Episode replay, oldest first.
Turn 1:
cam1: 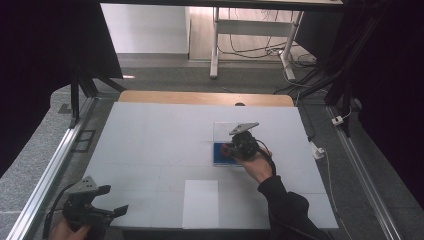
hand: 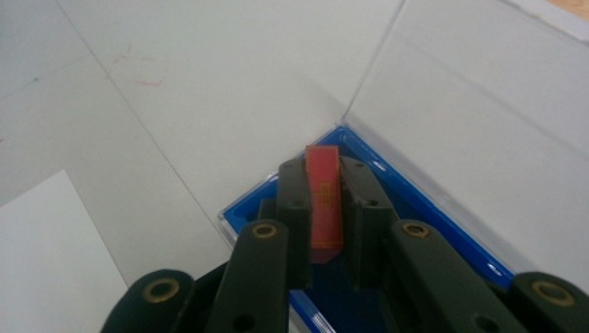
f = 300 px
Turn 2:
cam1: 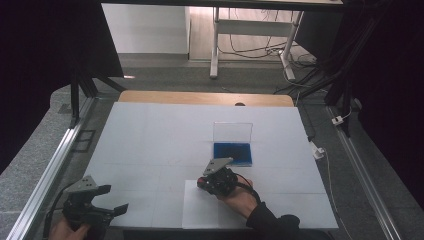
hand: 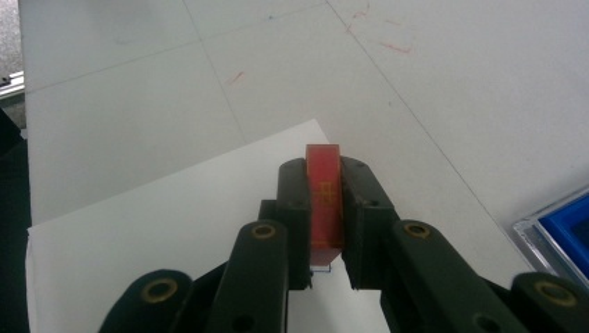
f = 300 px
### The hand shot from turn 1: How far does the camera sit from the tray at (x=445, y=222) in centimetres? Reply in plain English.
In camera coordinates, the tray at (x=445, y=222) has a depth of 14.1 cm.

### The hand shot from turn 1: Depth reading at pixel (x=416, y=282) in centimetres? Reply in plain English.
The z-distance from the camera to pixel (x=416, y=282) is 5.6 cm.

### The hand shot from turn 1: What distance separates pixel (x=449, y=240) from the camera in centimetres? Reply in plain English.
The range from the camera to pixel (x=449, y=240) is 14.1 cm.

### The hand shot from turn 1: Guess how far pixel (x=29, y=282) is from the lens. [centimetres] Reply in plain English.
Seen from the camera, pixel (x=29, y=282) lies at a depth of 15.3 cm.

